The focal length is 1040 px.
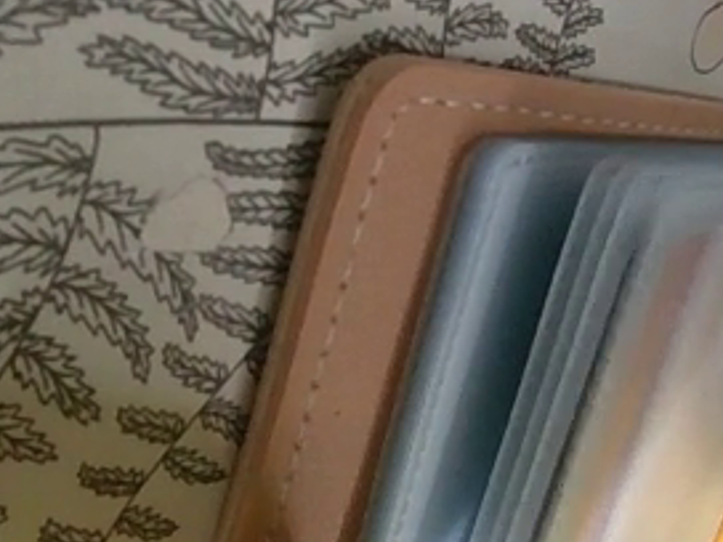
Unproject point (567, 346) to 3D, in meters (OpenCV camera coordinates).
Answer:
(0.019, 0.007, 0.099)

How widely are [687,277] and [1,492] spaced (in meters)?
0.071

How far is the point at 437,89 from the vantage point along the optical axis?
8.0 centimetres

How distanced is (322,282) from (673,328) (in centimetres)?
4.8

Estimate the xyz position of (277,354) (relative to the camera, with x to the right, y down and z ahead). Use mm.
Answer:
(-7, 7, 83)

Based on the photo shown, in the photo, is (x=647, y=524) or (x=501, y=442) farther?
(x=647, y=524)

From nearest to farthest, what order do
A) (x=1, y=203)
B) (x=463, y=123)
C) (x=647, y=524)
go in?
(x=1, y=203) → (x=463, y=123) → (x=647, y=524)

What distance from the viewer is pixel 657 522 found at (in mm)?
130

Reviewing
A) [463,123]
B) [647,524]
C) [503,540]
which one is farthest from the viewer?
[647,524]

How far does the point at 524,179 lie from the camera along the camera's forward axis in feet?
0.285

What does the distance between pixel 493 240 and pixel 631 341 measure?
0.027 meters

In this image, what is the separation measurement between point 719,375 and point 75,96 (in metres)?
0.090

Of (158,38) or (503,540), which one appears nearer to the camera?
(158,38)

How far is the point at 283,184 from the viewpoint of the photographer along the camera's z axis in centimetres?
7.9

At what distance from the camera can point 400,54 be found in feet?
0.270

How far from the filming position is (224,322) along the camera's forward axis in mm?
80

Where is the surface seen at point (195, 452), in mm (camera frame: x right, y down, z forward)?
(-14, 15, 84)

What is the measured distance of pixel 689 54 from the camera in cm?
11.2

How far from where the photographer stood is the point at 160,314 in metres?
0.075

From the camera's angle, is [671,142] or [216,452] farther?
[671,142]

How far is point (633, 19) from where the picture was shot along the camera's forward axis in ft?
0.338

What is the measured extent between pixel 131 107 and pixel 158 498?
0.108 feet
